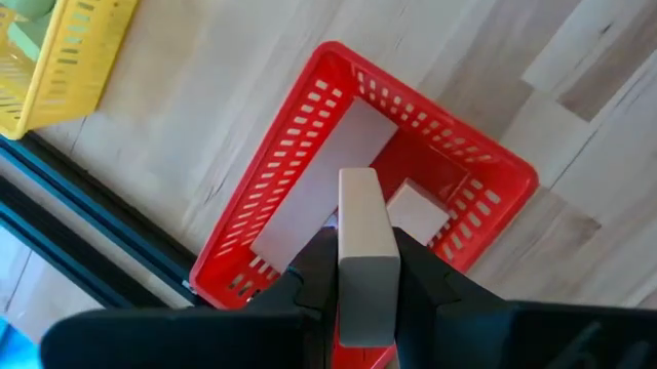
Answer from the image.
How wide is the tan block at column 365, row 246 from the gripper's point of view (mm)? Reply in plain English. I'd estimate 15 millimetres.
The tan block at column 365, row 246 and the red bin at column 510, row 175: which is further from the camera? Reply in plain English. Looks like the red bin.
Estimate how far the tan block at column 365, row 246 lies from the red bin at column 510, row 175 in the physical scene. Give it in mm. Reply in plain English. About 103 millimetres, straight-line.
